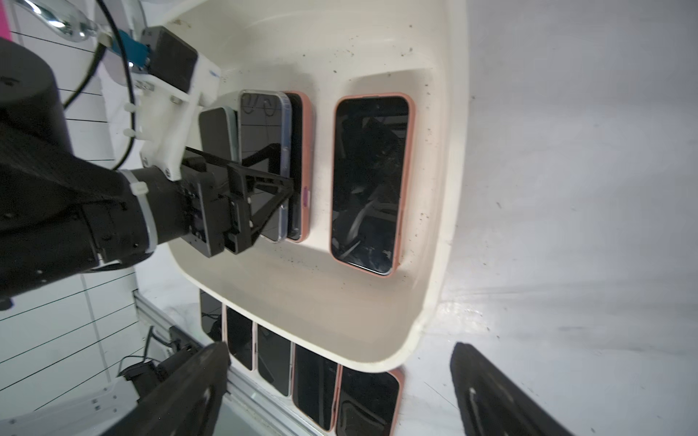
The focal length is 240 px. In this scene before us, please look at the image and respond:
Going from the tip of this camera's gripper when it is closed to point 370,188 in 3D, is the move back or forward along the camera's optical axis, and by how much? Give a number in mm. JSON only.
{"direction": "forward", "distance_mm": 124}

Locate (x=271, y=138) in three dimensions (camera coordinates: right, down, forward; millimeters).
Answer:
(-72, -77, 254)

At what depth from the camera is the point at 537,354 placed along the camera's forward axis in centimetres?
19.7

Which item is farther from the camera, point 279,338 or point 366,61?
point 279,338

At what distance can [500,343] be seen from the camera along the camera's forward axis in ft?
0.687

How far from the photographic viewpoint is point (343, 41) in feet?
0.752

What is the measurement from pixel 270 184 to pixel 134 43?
0.126 meters

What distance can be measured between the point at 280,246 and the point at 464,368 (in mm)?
271

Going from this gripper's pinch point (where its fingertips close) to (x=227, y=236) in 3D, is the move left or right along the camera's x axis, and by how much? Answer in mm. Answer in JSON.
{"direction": "left", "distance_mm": 96}

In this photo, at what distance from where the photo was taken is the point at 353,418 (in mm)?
307

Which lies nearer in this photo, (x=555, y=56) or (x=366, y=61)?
(x=555, y=56)

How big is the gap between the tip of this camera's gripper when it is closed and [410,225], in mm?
155

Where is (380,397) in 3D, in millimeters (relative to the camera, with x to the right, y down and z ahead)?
(46, 190, 277)

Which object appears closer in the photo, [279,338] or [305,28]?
[305,28]

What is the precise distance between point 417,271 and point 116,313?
2.697 feet

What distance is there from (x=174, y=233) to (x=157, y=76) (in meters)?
0.109

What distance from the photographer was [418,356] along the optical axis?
25.3 centimetres

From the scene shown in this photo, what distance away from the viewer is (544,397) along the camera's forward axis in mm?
200

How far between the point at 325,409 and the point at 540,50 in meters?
0.416

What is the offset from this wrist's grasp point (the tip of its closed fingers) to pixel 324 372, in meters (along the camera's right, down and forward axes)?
(-0.022, 0.137, 0.224)

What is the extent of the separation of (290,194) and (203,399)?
189 millimetres

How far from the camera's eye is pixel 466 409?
0.089 metres

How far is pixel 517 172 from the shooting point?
0.182m

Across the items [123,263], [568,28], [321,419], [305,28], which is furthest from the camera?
[321,419]

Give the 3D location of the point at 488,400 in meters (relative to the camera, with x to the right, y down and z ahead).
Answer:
(0.047, 0.054, 0.077)

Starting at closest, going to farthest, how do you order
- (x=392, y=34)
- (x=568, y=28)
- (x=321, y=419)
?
(x=568, y=28) → (x=392, y=34) → (x=321, y=419)

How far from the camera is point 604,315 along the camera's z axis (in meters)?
0.171
